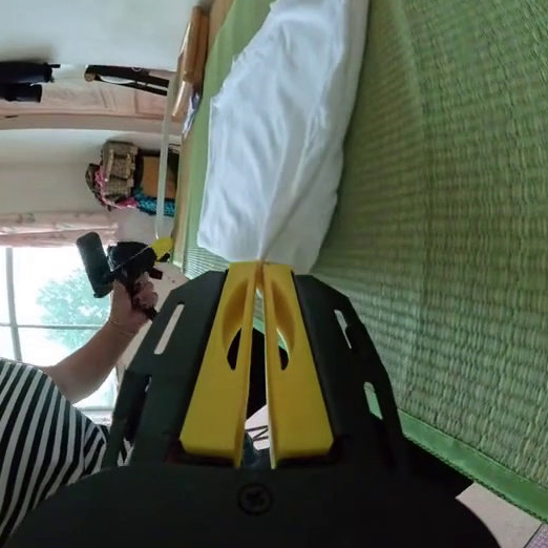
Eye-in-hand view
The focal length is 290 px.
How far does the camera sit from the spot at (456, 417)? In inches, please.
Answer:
Its depth is about 5.2 in.
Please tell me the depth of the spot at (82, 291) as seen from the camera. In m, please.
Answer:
3.601 m.
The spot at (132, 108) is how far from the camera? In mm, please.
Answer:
It's 2102 mm away.
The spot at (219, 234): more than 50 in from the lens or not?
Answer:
nope
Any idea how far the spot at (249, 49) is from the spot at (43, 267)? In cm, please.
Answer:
Looks like 423.1 cm.
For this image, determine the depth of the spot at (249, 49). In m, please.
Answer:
Somewhere near 0.479 m.
